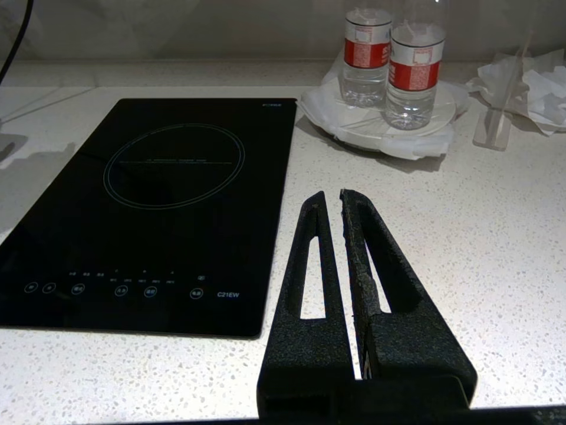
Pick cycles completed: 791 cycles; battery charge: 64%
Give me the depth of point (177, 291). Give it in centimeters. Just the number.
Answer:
38.3
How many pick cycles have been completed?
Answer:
791 cycles
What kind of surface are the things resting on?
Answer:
They are resting on a pale, speckled countertop.
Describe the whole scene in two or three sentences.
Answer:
A flat black cooktop with a circle marked on it lies on the left side of a pale speckled surface. Toward the back, two clear bottles with red and white labels stand on something white and crumpled, with more crumpled white material to the right. The black fingers of a gripper reach in from the bottom of the view.
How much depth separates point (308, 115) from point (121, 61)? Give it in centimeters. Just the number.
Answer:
15.5
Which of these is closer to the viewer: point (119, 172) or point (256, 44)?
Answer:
point (119, 172)
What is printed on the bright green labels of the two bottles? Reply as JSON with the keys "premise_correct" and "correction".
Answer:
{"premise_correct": false, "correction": "The labels on the two bottles are red and white, not bright green, and the print is too unclear to read."}
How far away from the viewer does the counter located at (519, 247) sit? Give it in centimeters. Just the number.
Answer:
39.4
